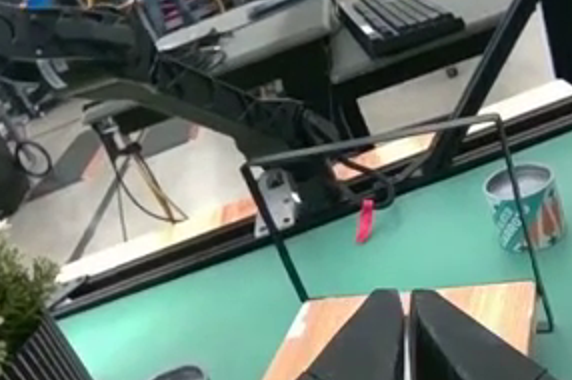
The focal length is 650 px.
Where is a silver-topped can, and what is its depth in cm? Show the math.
Pixel: (537, 201)
Endpoints: (492, 217), (559, 197)
Apparent span = sqrt((559 - 492)^2 + (217 - 197)^2) = 70 px
Real span: about 6.0 cm
Distance = focal length * real span / apparent span = 650 * 6.0 / 70 = 55.7 cm
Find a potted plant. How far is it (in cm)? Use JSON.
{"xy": [9, 367], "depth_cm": 49.7}
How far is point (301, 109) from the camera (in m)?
0.700
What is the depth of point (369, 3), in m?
1.299
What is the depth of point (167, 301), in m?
0.734
